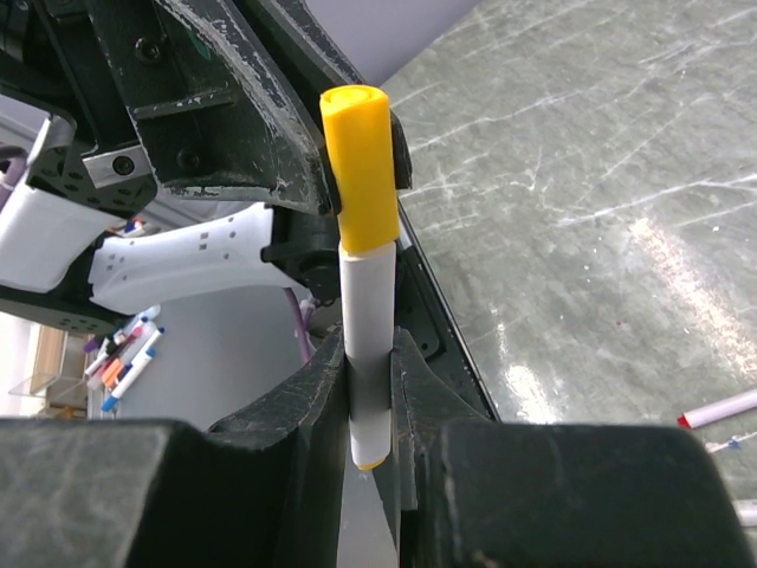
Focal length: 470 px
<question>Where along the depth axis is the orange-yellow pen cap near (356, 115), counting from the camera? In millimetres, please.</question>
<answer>Approximately 79 millimetres.</answer>
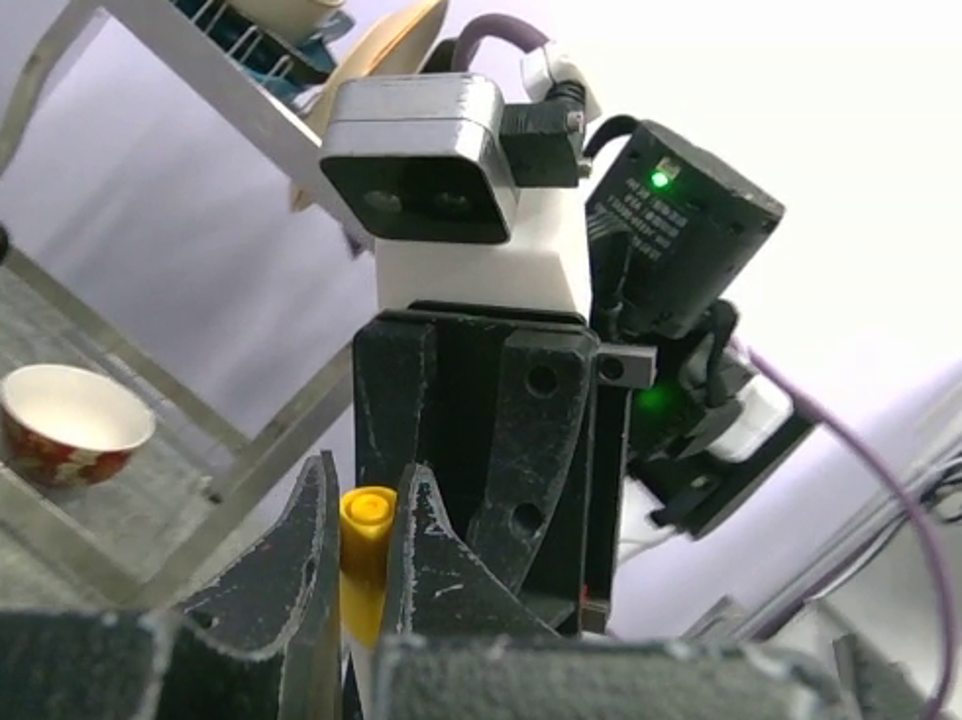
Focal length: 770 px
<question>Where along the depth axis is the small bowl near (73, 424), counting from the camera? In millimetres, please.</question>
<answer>Approximately 623 millimetres.</answer>
